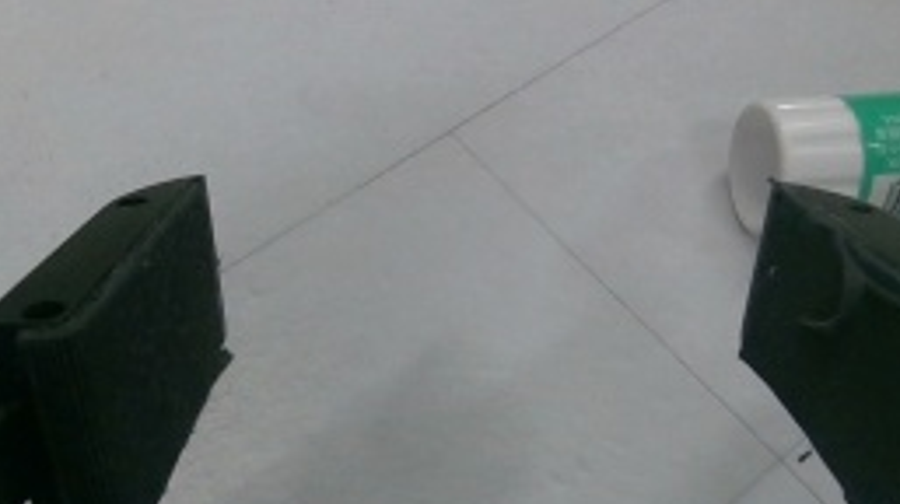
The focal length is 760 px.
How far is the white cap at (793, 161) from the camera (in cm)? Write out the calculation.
Physical span ≈ 2.3 cm
Opposite edges: (731, 172), (859, 150)
Apparent span = √((859 - 731)² + (172 - 150)²) = 130 px
Distance from the camera = focal length × physical span / apparent span = 760 × 2.3 / 130 = 13.4 cm
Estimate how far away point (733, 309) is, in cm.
14.7
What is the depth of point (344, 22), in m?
0.185
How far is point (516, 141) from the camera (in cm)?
16.7
